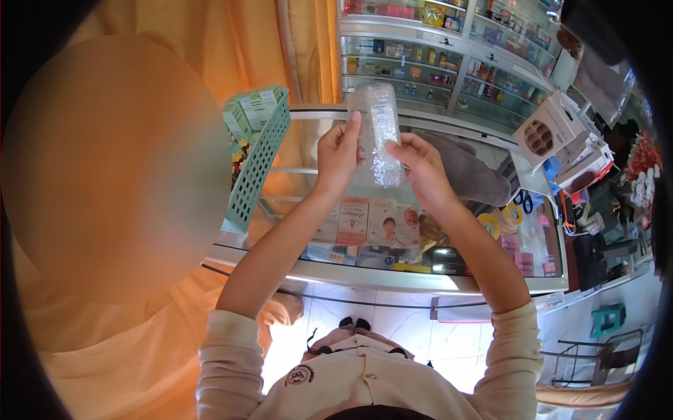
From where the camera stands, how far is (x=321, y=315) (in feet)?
4.021

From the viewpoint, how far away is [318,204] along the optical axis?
0.872ft

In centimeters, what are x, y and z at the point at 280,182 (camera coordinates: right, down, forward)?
(-28.5, -21.1, 96.8)

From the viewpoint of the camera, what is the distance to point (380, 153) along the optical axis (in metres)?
0.274

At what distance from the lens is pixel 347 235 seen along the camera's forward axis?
1.711ft

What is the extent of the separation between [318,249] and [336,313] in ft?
3.190

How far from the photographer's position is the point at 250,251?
10.33 inches

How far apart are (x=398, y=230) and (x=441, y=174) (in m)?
0.286

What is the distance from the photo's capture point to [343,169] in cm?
26.4

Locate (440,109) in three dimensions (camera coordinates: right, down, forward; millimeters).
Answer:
(888, -1043, 1556)

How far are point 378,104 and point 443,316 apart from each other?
45.61 inches

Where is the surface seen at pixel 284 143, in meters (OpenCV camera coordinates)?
(-0.268, -0.400, 0.952)

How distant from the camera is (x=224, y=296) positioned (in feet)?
0.819

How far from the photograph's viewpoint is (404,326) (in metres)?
1.174

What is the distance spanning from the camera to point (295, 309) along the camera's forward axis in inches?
45.76

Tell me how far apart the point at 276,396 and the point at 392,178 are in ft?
1.044

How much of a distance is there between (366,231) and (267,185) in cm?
62.8
